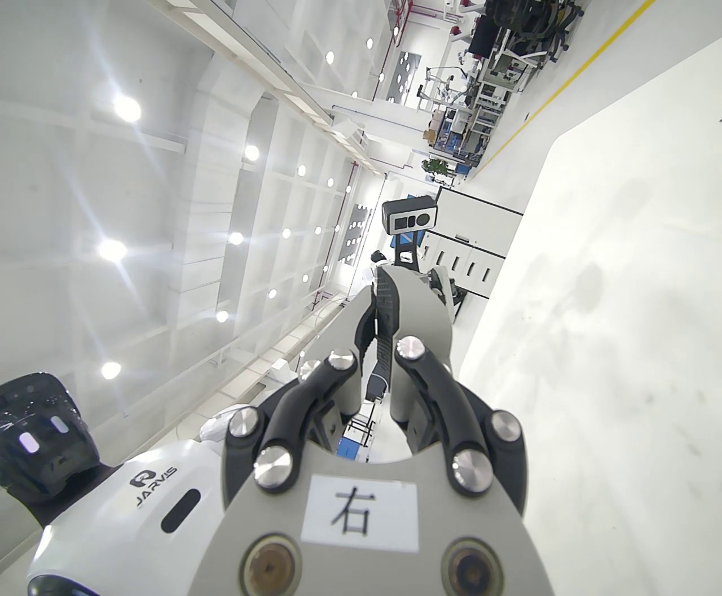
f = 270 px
So how far away from us is the spot at pixel 362,234 in this picture in feet? Round it.
Judging by eye, the spot at pixel 362,234 is 21 feet from the camera.

Measure how far the spot at pixel 362,234 and the spot at pixel 565,482 are from each other. Give it in feet. Round it.
The real-world distance between the spot at pixel 362,234 and the spot at pixel 565,482 is approximately 21 feet.

Now determine: the spot at pixel 102,302 or the spot at pixel 215,331, which is farther from the camera?
In terms of distance to the camera, between the spot at pixel 102,302 and the spot at pixel 215,331 the larger belongs to the spot at pixel 215,331.

